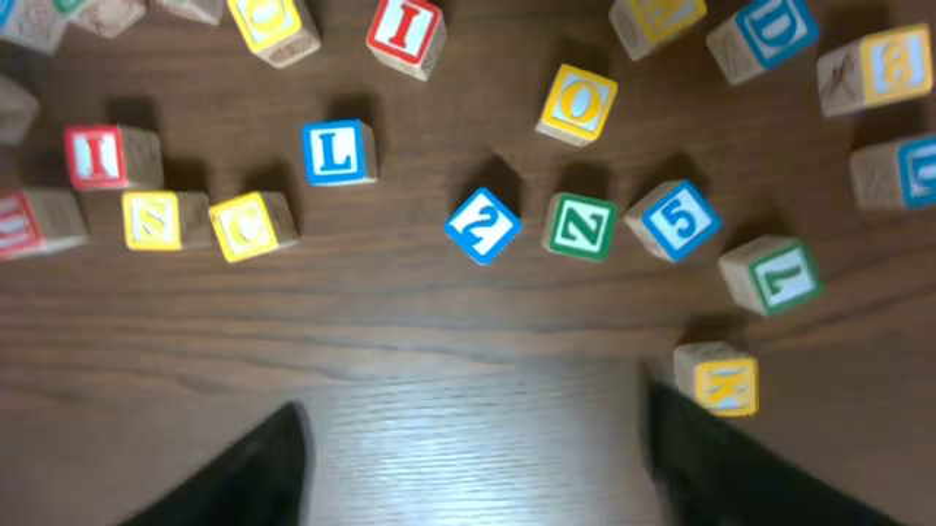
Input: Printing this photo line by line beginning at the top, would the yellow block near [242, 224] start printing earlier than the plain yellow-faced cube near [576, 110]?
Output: no
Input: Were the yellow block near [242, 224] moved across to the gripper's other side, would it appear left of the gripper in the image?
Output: no
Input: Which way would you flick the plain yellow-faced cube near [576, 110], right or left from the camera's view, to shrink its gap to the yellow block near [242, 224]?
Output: left
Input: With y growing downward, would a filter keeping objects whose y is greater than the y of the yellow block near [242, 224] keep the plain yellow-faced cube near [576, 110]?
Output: no
